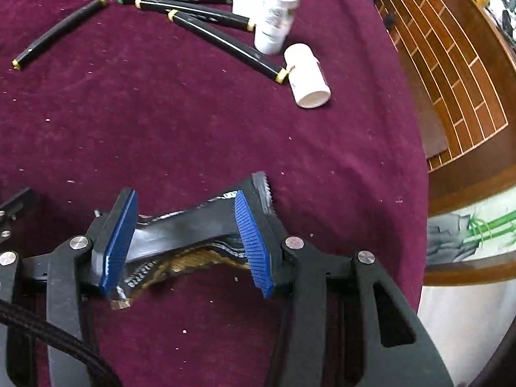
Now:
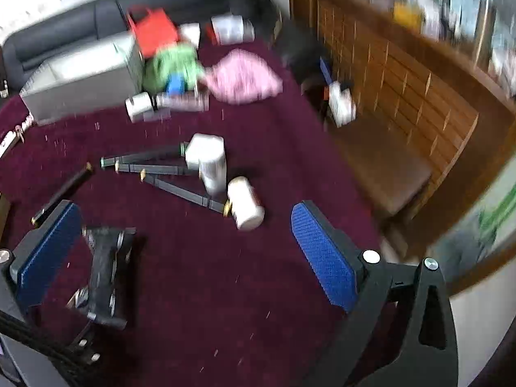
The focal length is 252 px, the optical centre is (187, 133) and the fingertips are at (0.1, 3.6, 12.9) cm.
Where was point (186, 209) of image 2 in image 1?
[226, 64]
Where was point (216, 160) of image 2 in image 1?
[285, 7]
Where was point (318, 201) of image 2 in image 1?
[387, 105]
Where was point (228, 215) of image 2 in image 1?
[283, 82]
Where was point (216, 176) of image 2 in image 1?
[278, 29]
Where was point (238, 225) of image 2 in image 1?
[296, 97]
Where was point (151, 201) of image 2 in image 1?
[180, 46]
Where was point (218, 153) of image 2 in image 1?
out of view
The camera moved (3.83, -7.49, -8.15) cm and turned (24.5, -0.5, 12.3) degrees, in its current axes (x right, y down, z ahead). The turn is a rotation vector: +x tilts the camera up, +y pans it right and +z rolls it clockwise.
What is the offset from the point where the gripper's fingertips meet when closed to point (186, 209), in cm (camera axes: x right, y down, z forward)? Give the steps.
Match in image 1: (226, 64)
Lens distortion: too large to triangulate
Depth by eye ≈ 33.3 cm
Right of the camera ≈ -0.1 cm
Down from the camera ≈ 10.4 cm
Offset = (right, down, depth) − fingertips = (-0.1, 10.4, 33.3) − (0.1, 3.6, 12.9) = (-0.2, 6.8, 20.4) cm
Between the fingers? no
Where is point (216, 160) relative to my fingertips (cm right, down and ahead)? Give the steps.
Match in image 1: (285, 7)
Lens distortion: too large to triangulate
Depth by eye ≈ 29.3 cm
Right of the camera = (x − centre x) × depth / focal length = (216 − 187) × 29.3 / 252 = 3.4 cm
Down from the camera = (y − centre y) × depth / focal length = (160 − 133) × 29.3 / 252 = 3.1 cm
Offset = (right, down, depth) − fingertips = (3.4, 3.1, 29.3) − (0.1, 3.6, 12.9) = (3.3, -0.5, 16.4) cm
Between the fingers? no
